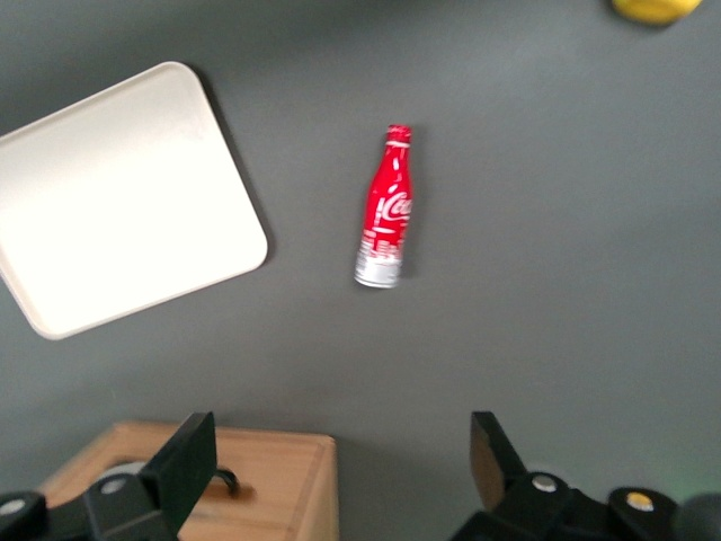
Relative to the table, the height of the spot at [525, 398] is 0 millimetres.
